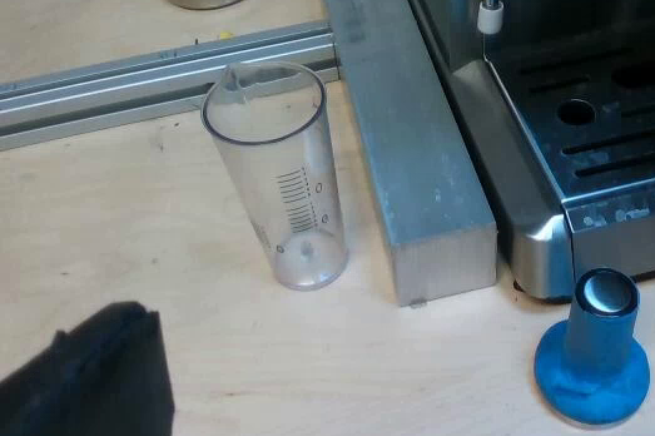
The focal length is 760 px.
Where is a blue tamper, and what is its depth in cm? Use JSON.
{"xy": [593, 355], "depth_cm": 31.4}
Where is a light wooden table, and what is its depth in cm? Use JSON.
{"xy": [150, 238], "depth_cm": 42.7}
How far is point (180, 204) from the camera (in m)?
0.44
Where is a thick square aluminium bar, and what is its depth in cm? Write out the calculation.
Pixel: (401, 112)
Opposite edges: (347, 92), (434, 70)
Size in the image = √((434 − 347)² + (92 − 70)²) = 90 px
Physical size ≈ 5.1 cm
Distance = focal length × physical size / size in the image = 760 × 5.1 / 90 = 43.1 cm
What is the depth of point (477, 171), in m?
0.39
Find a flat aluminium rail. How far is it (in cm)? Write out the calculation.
Pixel: (125, 88)
Opposite edges: (158, 52), (171, 115)
Size in the image = √((171 − 158)² + (115 − 52)²) = 64 px
Physical size ≈ 4.1 cm
Distance = focal length × physical size / size in the image = 760 × 4.1 / 64 = 48.7 cm
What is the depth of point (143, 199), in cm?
44.7
